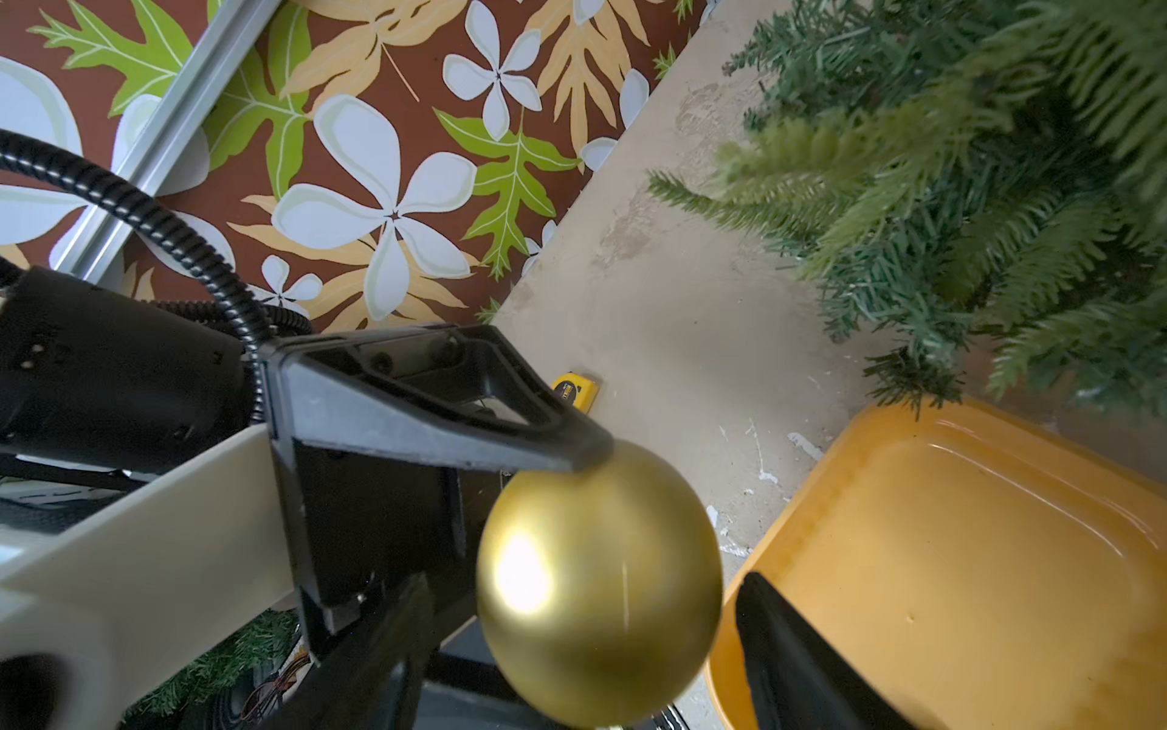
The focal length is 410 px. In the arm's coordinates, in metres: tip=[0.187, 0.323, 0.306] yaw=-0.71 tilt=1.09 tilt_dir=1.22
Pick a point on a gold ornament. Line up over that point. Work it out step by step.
Gold ornament: at (597, 553)
Where the gripper would land: (583, 597)
Gap right in the image ≈ 0.012 m
Gap up in the image ≈ 0.006 m
Image right, in the arm's axes = (cos(yaw), sin(yaw)) = (cos(-0.71), sin(-0.71)) = (0.758, -0.652)
Image up, in the arm's axes = (-sin(yaw), cos(yaw)) = (0.652, 0.758)
Move = gap right · image right + gap up · image up = 0.012 · (0.758, -0.652) + 0.006 · (0.652, 0.758) = (0.013, -0.003) m
New position = tip + move = (0.187, 0.323) + (0.013, -0.003) = (0.200, 0.320) m
Distance to move = √(0.013² + (-0.003)²) = 0.013 m
Lined up to begin with (within 0.02 m)? 0.013 < 0.02, so yes
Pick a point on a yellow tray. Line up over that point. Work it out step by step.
Yellow tray: at (962, 549)
Where the gripper would land: (583, 597)
Gap right in the image ≈ 0.104 m
Gap up in the image ≈ 0.033 m
Image right, in the arm's axes = (cos(yaw), sin(yaw)) = (cos(-0.71), sin(-0.71)) = (0.758, -0.652)
Image up, in the arm's axes = (-sin(yaw), cos(yaw)) = (0.652, 0.758)
Move = gap right · image right + gap up · image up = 0.104 · (0.758, -0.652) + 0.033 · (0.652, 0.758) = (0.100, -0.043) m
New position = tip + move = (0.187, 0.323) + (0.100, -0.043) = (0.287, 0.280) m
Distance to move = √(0.100² + (-0.043)²) = 0.109 m
Lined up to begin with (within 0.02 m)? 0.109 ≥ 0.02, so no
